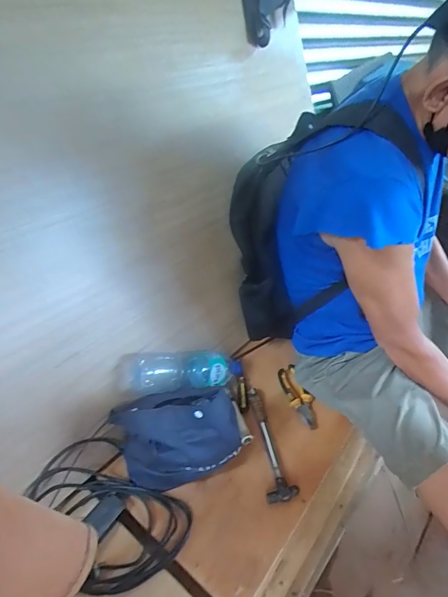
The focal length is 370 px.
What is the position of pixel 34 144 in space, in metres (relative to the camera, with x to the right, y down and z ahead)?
(-0.291, -0.237, 0.576)

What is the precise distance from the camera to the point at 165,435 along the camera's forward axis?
0.59 meters

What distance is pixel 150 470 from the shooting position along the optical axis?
0.65 metres

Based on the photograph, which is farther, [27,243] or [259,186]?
[259,186]

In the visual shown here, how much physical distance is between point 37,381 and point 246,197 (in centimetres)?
51.1

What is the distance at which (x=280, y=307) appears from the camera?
82.4cm

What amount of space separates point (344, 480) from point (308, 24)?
4.492 ft

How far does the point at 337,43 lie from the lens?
1.40 metres

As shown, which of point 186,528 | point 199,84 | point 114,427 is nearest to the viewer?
point 186,528

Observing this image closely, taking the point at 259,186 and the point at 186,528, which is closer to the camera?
the point at 186,528

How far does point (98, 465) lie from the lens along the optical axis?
2.247ft

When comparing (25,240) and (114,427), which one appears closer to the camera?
(25,240)

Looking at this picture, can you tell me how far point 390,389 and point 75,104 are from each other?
0.73 m

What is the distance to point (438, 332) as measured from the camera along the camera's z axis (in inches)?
37.64

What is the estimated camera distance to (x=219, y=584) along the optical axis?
1.877 feet

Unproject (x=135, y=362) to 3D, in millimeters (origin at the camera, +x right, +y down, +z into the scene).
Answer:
(-167, 121, 701)

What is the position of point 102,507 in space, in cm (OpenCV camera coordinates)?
(-20.8, 35.9, 64.4)

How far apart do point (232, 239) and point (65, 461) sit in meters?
0.57

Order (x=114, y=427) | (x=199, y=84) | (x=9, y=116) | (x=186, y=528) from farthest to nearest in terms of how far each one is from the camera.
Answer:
(x=199, y=84) → (x=114, y=427) → (x=186, y=528) → (x=9, y=116)

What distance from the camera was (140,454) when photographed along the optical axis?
624 mm

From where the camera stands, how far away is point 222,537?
62.2 cm

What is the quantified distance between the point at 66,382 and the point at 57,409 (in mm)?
46

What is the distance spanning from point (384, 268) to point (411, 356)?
19.5cm
